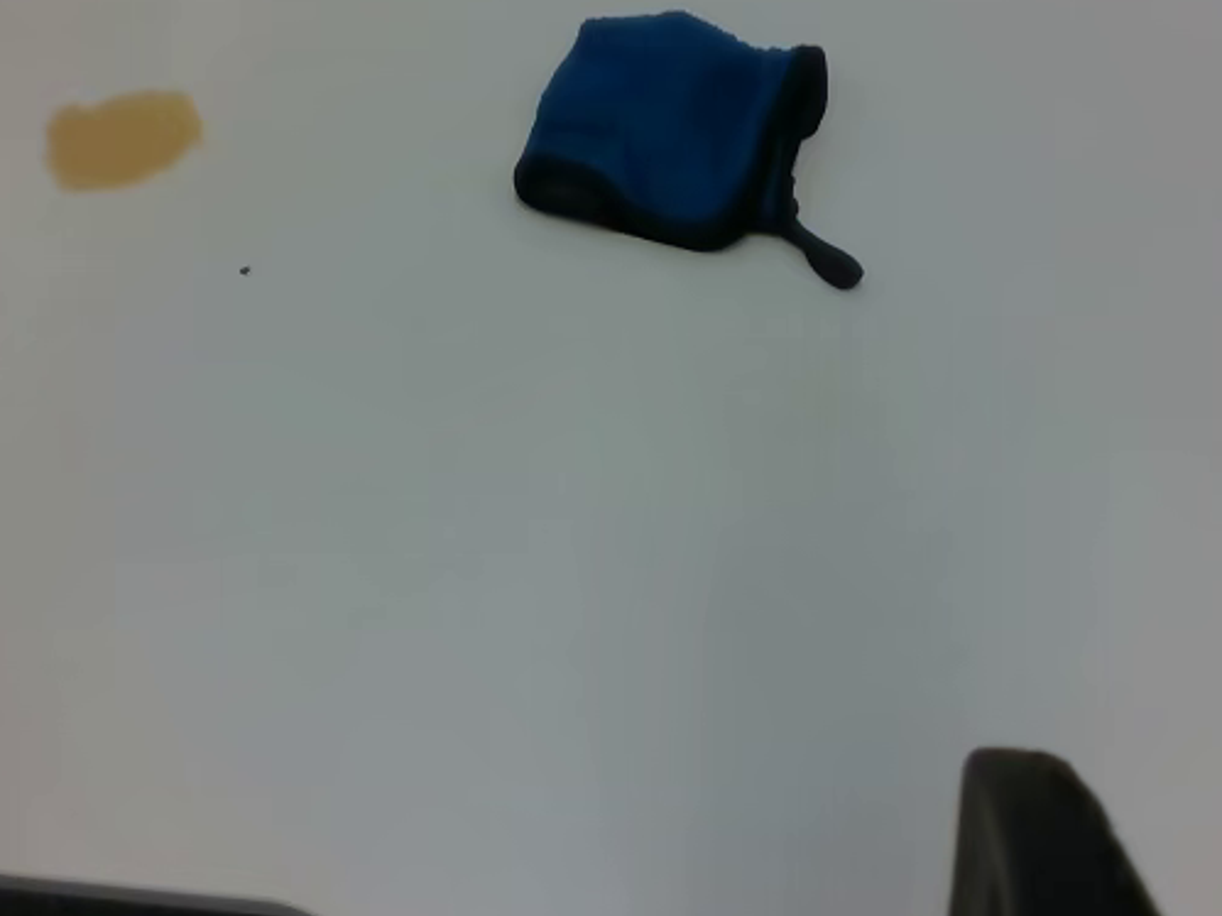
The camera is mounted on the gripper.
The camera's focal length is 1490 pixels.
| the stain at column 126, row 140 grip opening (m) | 0.065 |
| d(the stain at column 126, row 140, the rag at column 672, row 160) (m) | 0.232 |
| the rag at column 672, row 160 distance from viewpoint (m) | 0.617 |
